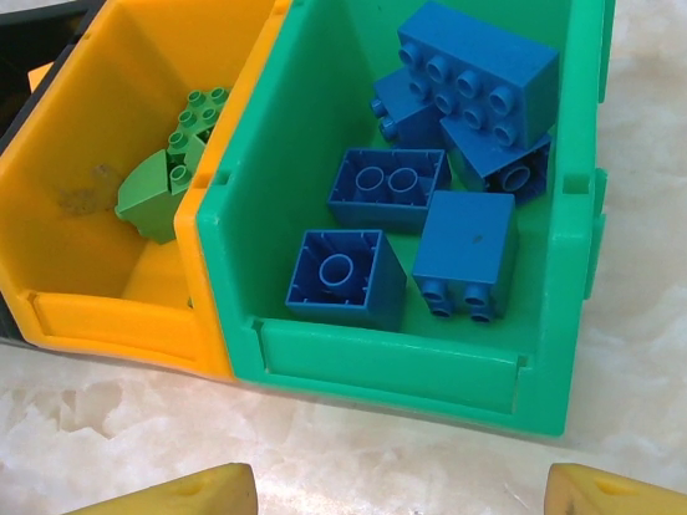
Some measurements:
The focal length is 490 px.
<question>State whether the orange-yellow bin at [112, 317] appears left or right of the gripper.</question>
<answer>left</answer>
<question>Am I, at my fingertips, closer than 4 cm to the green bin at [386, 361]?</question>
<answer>Nope</answer>
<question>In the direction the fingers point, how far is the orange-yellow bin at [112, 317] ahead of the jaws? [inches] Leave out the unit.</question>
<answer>4.3</answer>
